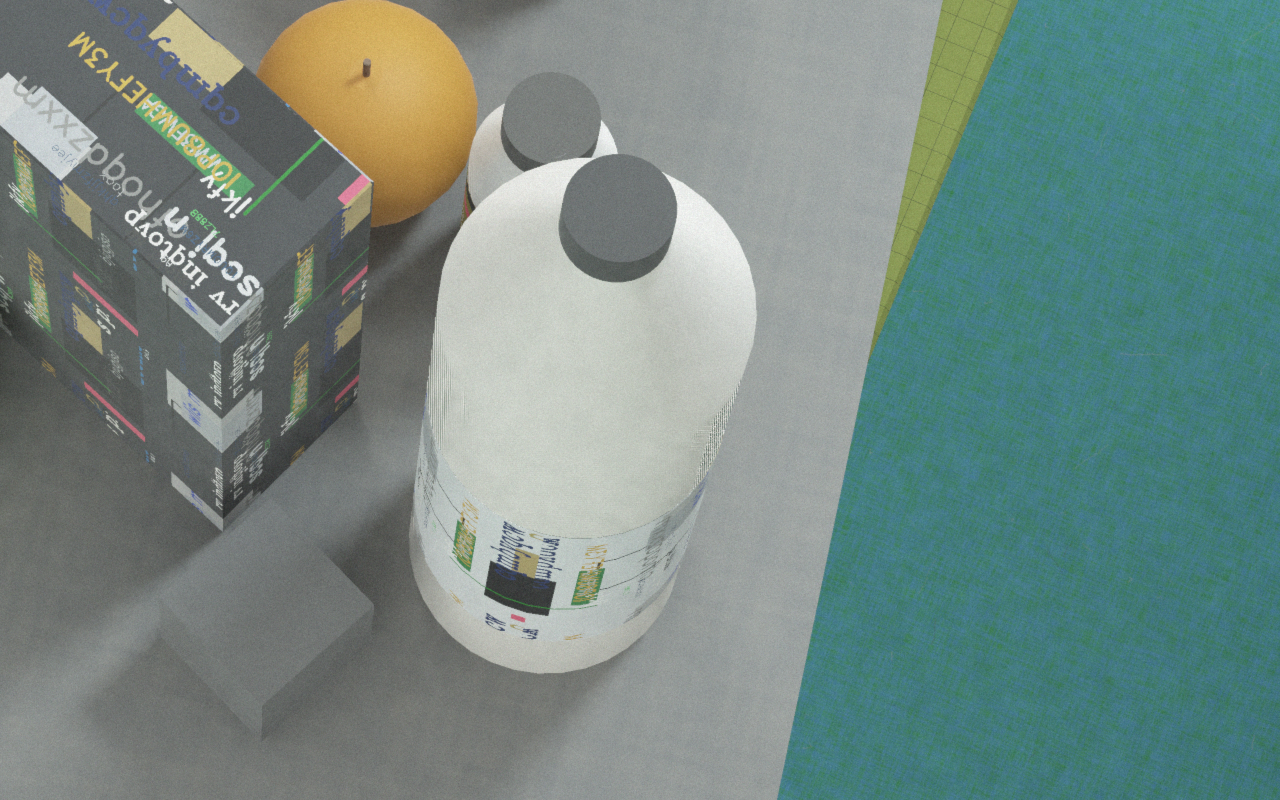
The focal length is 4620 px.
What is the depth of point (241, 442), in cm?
141.4
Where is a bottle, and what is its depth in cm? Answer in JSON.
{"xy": [574, 408], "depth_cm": 124.7}
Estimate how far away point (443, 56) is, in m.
1.480
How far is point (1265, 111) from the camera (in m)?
2.423
